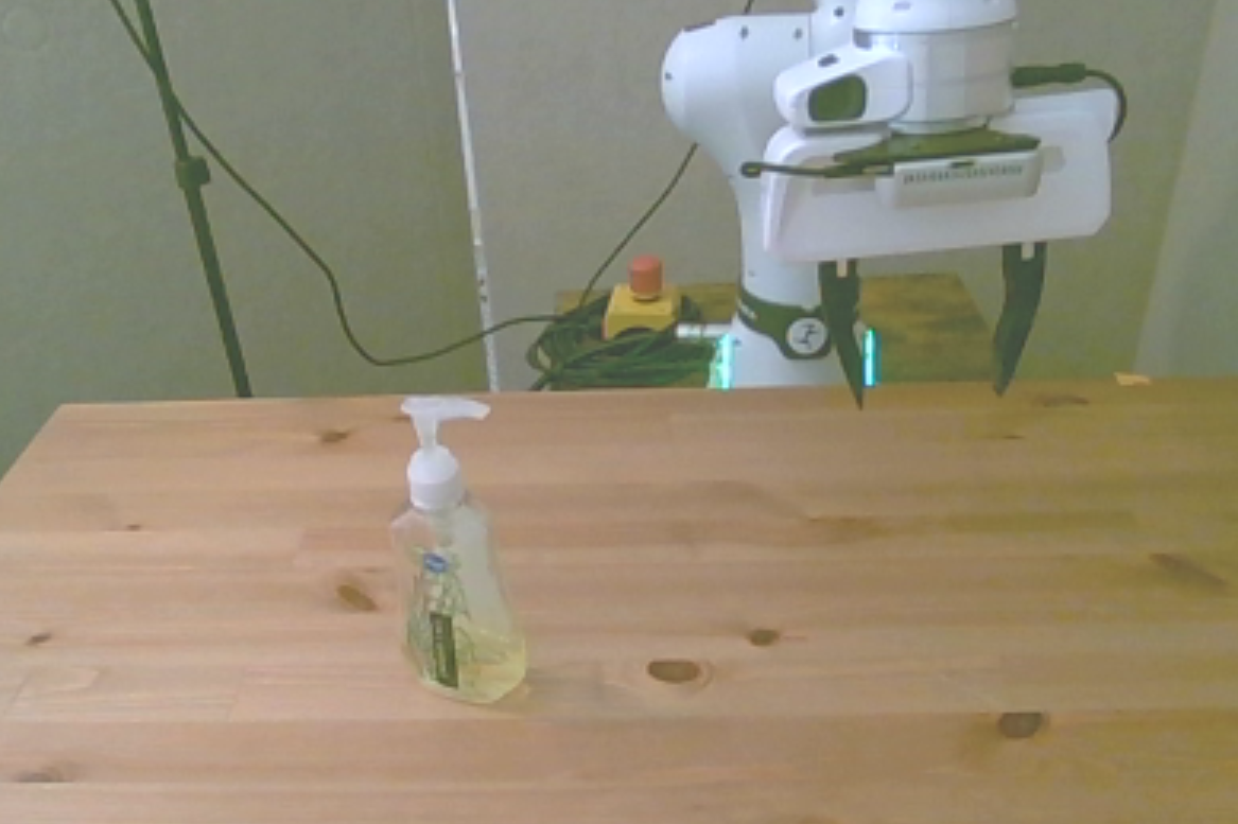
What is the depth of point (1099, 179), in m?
0.697
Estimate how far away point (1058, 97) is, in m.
0.691
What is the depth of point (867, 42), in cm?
66.4
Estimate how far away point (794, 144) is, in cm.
68.2
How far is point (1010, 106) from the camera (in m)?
0.673
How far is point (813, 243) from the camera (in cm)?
71.4
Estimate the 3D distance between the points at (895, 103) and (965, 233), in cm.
9.4
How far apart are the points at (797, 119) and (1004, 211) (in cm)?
13.3
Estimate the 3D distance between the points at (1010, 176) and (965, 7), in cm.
10.3
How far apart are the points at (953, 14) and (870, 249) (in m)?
0.135
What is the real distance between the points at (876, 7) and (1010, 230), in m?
0.148
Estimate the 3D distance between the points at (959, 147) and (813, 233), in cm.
9.0
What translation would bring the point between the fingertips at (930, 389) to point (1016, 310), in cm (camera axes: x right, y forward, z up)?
4.2, -3.5, 4.4
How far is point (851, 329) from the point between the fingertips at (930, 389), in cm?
7.1
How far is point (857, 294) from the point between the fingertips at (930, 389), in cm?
8.5
